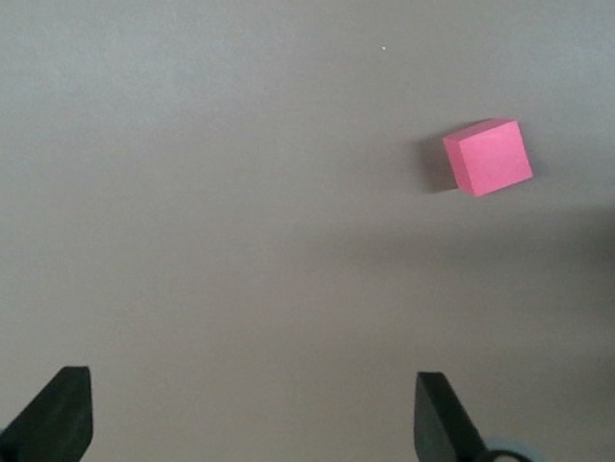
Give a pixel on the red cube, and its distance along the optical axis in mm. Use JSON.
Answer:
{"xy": [487, 158], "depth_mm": 541}

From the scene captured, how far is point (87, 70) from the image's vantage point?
57.7 centimetres

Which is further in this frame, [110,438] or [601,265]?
[110,438]

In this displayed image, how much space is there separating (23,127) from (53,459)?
55.3 cm

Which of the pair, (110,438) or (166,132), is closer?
(166,132)

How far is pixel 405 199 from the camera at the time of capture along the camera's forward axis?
611 millimetres

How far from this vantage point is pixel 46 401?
0.429ft

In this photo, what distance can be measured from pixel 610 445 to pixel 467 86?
460mm

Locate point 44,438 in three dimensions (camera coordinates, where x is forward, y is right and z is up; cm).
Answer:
(12.5, -5.9, -4.7)

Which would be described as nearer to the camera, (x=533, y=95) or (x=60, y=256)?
(x=533, y=95)

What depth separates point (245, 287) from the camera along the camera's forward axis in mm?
635

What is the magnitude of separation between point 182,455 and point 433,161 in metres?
0.463

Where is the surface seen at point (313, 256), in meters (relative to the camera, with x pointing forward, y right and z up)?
(0.626, 0.006, -0.028)

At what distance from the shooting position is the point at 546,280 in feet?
2.073

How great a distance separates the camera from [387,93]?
0.584 metres

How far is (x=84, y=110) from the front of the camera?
58.7cm

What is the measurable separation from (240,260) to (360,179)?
162mm

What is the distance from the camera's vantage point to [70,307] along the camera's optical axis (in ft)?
2.102
